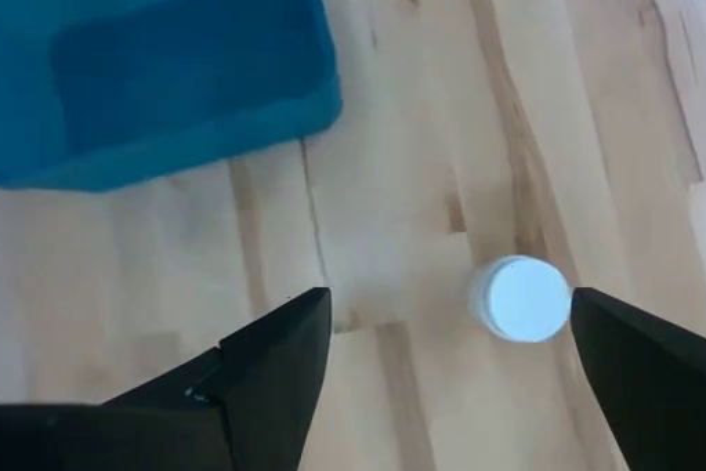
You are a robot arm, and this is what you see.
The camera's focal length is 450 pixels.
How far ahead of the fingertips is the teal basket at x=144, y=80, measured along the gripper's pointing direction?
193 millimeters
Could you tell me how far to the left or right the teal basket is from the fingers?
180 millimeters to the left
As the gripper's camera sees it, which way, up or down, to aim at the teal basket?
up
